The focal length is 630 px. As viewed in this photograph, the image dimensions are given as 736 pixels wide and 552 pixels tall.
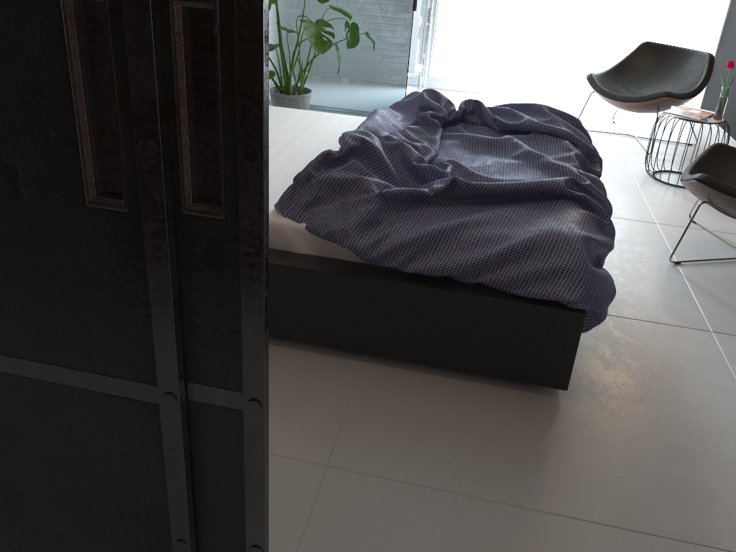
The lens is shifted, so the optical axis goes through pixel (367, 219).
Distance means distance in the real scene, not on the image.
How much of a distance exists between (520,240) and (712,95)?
4346 millimetres

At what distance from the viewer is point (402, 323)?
2108mm

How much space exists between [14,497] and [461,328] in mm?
1329

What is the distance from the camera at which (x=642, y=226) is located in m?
3.45

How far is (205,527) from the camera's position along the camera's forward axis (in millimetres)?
1105

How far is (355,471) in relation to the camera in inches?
69.3

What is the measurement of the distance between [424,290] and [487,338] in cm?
26

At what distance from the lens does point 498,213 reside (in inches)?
85.3

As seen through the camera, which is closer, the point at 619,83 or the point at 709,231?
the point at 709,231

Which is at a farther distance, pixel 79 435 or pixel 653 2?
pixel 653 2

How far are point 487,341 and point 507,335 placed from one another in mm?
70

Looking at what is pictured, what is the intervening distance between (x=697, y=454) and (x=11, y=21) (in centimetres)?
205

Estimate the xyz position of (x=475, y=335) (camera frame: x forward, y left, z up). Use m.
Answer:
(2.07, -0.35, -0.38)

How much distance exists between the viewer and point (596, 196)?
2.44 meters

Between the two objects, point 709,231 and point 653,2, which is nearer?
point 709,231

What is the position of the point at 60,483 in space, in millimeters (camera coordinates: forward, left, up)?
(1104, 534, -459)

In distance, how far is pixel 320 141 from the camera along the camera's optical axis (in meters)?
3.01

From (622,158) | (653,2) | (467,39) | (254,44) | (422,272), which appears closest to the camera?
(254,44)

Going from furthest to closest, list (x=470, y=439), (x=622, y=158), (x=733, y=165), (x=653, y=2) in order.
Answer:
(x=653, y=2) → (x=622, y=158) → (x=733, y=165) → (x=470, y=439)

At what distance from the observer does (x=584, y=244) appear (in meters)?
2.05

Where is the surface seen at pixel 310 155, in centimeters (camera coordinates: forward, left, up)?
(282, 25, 28)

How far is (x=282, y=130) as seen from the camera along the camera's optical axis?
10.3 feet

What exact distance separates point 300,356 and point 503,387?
2.30 ft
